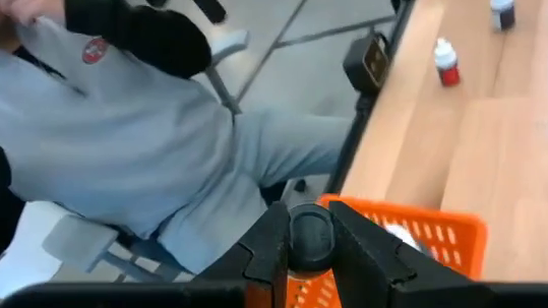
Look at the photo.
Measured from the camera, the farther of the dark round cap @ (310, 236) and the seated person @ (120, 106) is the seated person.
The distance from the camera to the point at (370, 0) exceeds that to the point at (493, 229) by 2057 mm.
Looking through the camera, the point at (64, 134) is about 578 mm away.
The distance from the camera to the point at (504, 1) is 315 mm.
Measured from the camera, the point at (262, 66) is 2571 mm away.
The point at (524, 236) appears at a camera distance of 216 mm.
